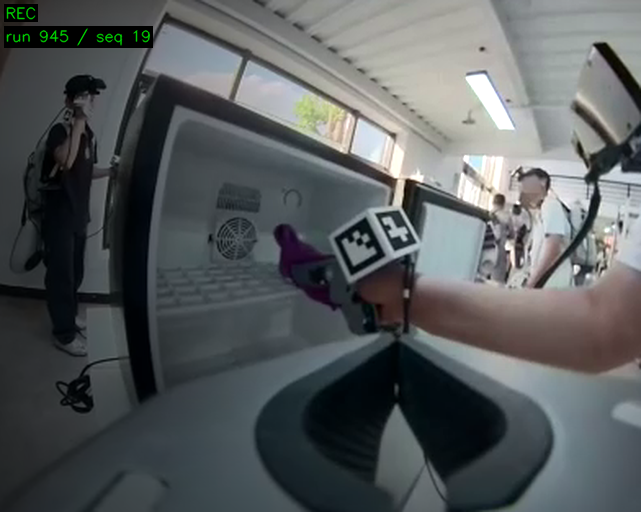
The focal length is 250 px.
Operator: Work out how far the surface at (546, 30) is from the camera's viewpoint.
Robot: 81.4 centimeters
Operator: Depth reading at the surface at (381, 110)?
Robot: 295.3 centimeters
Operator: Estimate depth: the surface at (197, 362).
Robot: 47.9 centimeters
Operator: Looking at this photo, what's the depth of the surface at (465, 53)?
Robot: 151.3 centimeters
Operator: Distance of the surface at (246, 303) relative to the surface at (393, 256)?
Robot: 20.0 centimeters
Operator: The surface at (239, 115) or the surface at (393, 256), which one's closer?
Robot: the surface at (239, 115)
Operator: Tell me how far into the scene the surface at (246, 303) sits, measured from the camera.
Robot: 33.3 centimeters
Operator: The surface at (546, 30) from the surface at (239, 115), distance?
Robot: 228.8 centimeters
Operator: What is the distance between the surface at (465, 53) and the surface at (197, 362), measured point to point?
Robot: 273.6 centimeters
